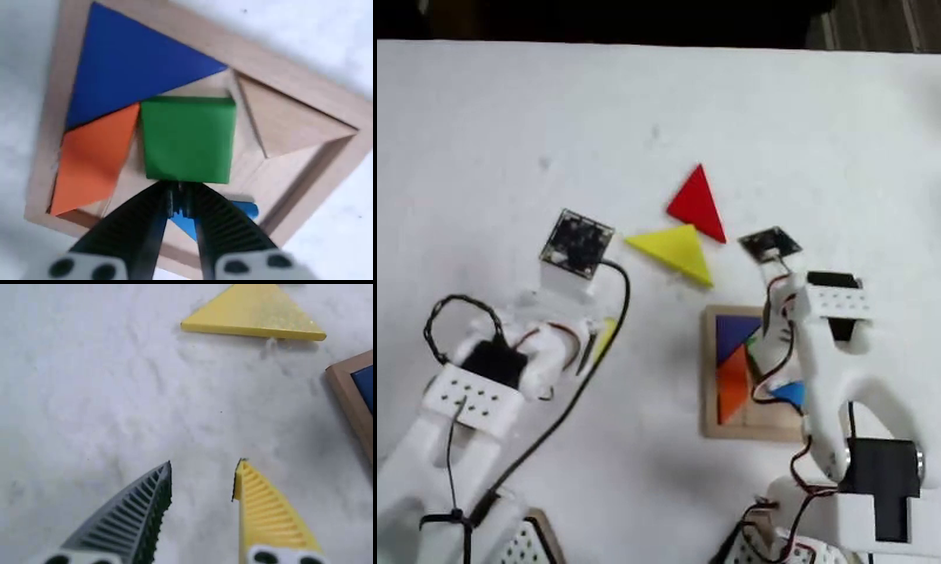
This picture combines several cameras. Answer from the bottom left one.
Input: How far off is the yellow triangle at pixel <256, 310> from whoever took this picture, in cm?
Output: 15.8 cm
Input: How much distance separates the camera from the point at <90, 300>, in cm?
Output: 16.8 cm
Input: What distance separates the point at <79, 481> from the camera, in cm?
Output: 15.8 cm
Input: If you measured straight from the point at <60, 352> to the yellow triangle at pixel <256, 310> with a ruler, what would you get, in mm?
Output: 123 mm
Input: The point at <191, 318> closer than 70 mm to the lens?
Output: No
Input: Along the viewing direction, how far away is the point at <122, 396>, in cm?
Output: 16.1 cm
